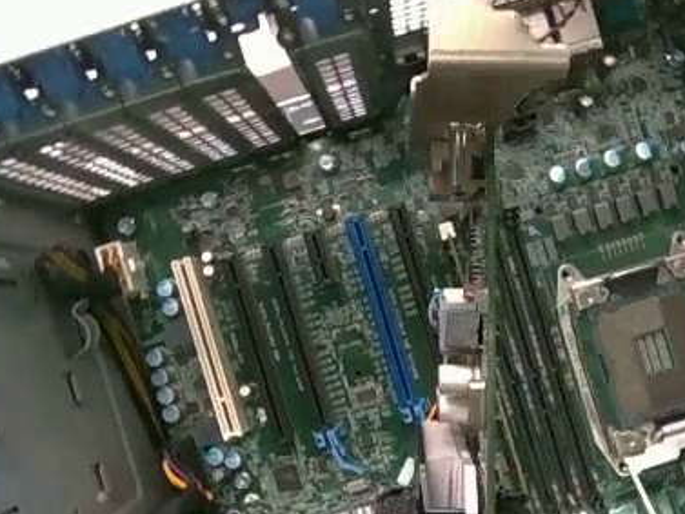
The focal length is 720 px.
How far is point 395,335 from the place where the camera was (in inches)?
12.74

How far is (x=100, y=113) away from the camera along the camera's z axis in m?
0.242

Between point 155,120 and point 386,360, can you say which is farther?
point 386,360

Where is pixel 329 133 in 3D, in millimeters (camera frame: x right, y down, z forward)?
(-5, -57, 342)

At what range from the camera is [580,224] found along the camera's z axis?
31.8 centimetres

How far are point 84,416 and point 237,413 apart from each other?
2.54 inches

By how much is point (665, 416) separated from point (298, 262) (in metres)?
0.184

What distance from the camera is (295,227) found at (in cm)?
34.0

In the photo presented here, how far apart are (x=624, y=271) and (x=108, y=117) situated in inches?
8.71

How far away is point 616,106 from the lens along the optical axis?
12.86 inches

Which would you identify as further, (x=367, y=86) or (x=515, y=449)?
(x=515, y=449)

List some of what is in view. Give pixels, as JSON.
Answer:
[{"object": "gpu", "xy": [451, 404]}]

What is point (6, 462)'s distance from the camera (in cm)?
23.7

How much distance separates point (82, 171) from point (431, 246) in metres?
0.151

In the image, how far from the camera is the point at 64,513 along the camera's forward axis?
0.846 ft

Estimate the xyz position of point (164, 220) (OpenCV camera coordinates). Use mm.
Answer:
(-83, -17, 348)

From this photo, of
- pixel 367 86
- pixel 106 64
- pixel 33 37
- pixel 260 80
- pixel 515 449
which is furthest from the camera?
pixel 515 449

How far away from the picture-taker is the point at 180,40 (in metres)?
0.225
